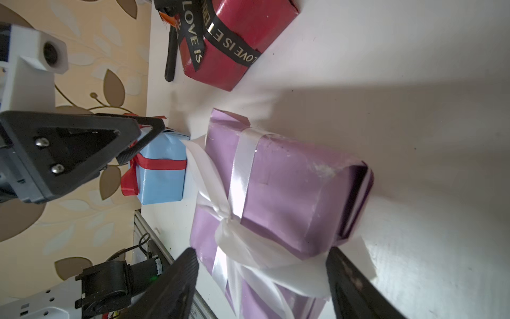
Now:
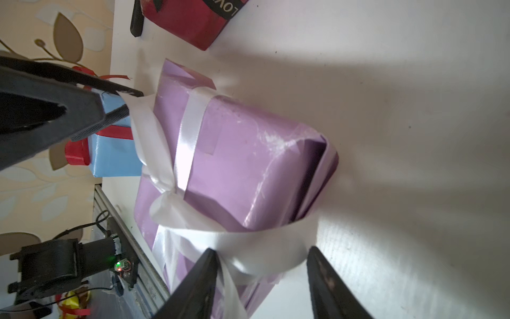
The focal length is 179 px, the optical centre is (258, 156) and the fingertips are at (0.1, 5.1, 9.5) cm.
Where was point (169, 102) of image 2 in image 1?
[220, 143]
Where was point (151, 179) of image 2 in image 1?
[211, 208]
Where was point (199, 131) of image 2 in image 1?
[252, 166]
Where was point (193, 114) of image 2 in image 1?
[244, 152]
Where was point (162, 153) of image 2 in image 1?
[218, 186]
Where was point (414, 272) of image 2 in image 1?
[437, 277]
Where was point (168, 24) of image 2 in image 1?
[202, 78]
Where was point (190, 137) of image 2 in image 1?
[243, 171]
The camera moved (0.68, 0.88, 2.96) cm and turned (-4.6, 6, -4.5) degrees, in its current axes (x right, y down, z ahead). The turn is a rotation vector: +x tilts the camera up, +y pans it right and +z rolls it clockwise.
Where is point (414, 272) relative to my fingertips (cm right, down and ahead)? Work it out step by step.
In image 1: (437, 277)
Lens distortion: small
With the camera's turn undone = (437, 277) rotated by (4.6, -6, 4.5) degrees = (388, 259)
Shift in x = 388 - 414 = -26 px
Pixels from centre = 388 - 258 = 130 px
Depth = (focal length * move right - pixels from centre * move ahead) / shift = (179 * 0.68 - 130 * 2.96) / (-26) = (121.72 - 384.8) / (-26) = -263.08 / (-26) = 10.1 cm
Right of the camera ≈ 8.8 cm
Down from the camera ≈ 6.1 cm
From the fingertips = (right, down, depth) - fingertips = (8.8, 6.1, 10.1) - (0.1, 5.1, 9.5) = (8.7, 1.0, 0.6) cm
Would closing now pinch that exact spot? no
